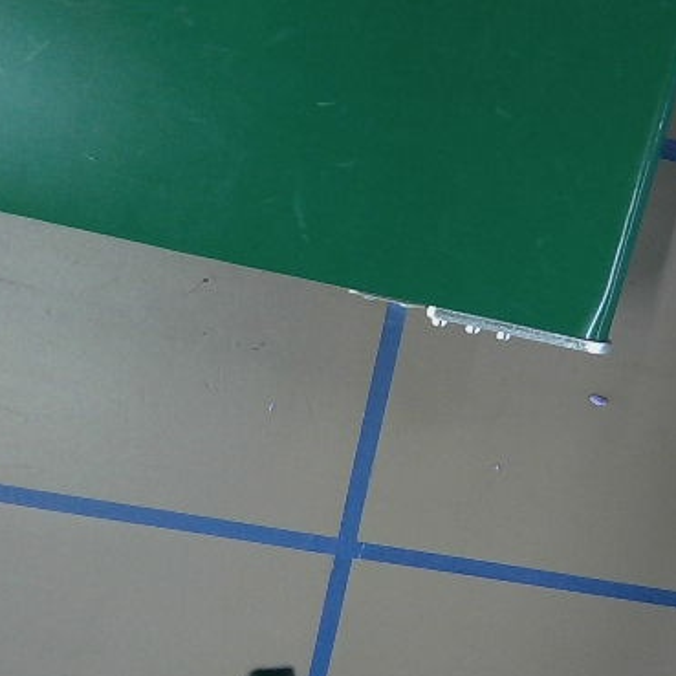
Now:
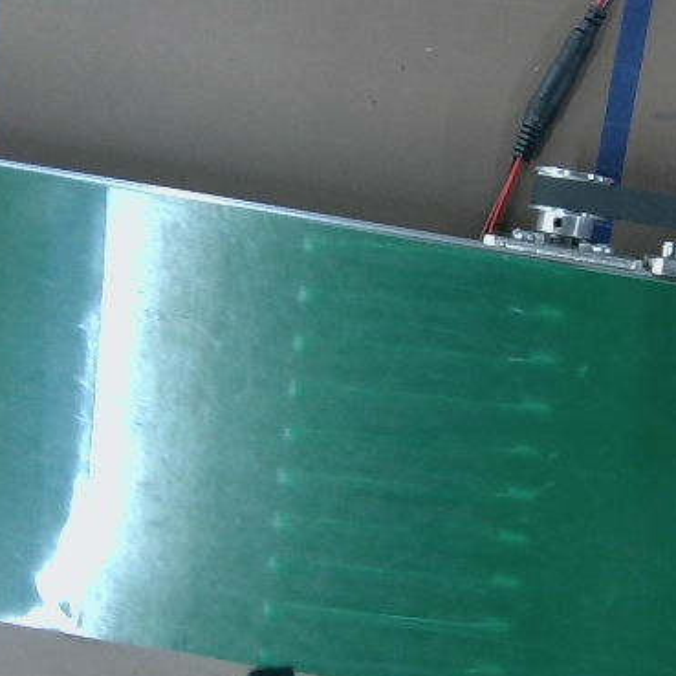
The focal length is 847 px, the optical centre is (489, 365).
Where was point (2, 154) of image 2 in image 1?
out of view
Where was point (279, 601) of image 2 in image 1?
[192, 192]
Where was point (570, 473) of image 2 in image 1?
[442, 92]
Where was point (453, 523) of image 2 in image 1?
[344, 130]
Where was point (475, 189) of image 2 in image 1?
out of view
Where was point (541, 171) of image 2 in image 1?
out of view
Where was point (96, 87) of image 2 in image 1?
out of view
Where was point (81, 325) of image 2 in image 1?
out of view
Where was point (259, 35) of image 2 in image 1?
out of view
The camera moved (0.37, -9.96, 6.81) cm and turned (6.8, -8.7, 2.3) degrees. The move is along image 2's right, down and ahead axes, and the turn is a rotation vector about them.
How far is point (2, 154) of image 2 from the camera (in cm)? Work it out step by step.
Match in image 1: out of view, so can't triangulate
Depth ≈ 32.5 cm
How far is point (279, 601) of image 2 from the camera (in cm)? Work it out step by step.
Match in image 1: (192, 192)
Lens distortion: small
With the camera's turn undone = (192, 192) rotated by (-6.8, 8.7, -2.3) degrees = (329, 308)
Shift in y = 308 − 601 = -293 px
Pixels from centre = 308 − 365 = -57 px
Depth = (focal length × move down − pixels from centre × move ahead) ÷ shift = (847 × (-9.96) − (-57) × 6.81) ÷ (-293) = (-8436.12 − (-388.17)) ÷ (-293) = -8047.95 ÷ (-293) = 27.5 cm
